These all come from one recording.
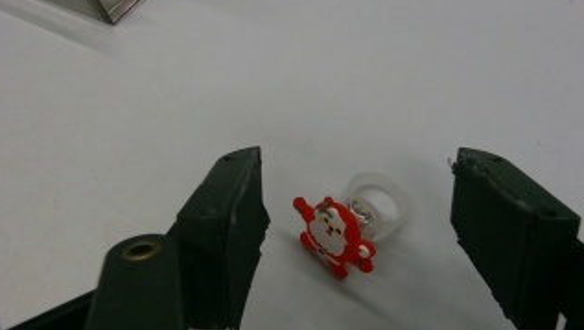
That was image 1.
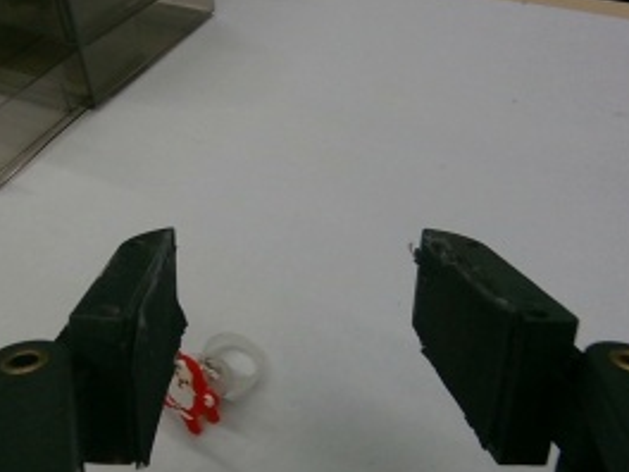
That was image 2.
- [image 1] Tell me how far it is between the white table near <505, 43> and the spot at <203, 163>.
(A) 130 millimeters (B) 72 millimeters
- (A) 130 millimeters
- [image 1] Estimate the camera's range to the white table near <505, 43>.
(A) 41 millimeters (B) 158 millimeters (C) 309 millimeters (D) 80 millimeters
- (B) 158 millimeters
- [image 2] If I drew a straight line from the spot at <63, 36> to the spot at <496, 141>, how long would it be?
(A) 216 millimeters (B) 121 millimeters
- (A) 216 millimeters
